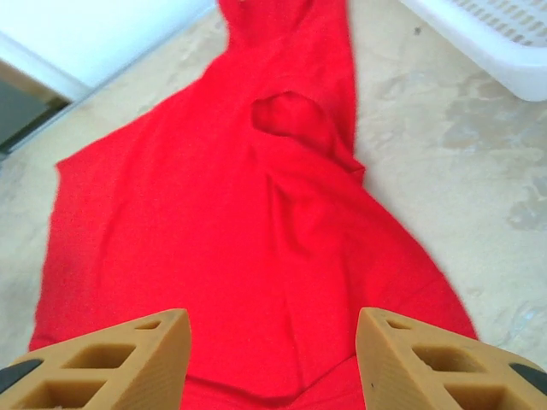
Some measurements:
Of the surface at (62, 391) and the surface at (142, 245), the more distant from the viewpoint is the surface at (142, 245).
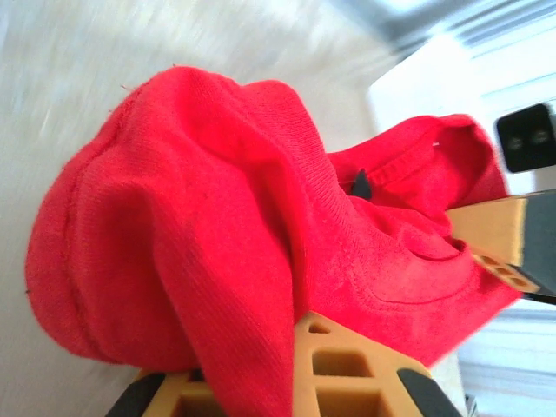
Of the surface at (318, 363) and the surface at (486, 121), the more distant from the viewpoint is the surface at (486, 121).
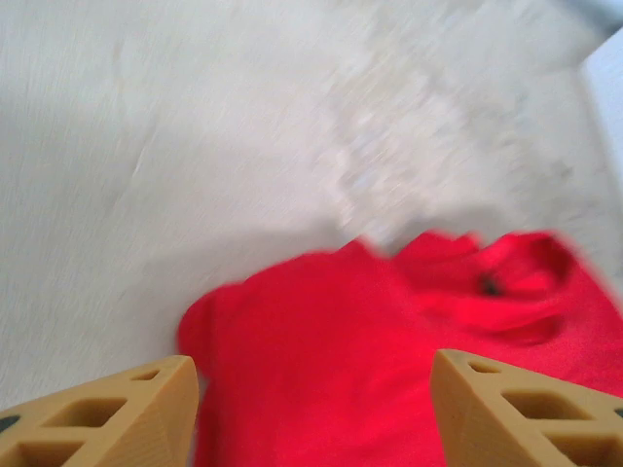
Of the surface at (467, 299) and the surface at (587, 316), the more distant from the viewpoint is the surface at (587, 316).
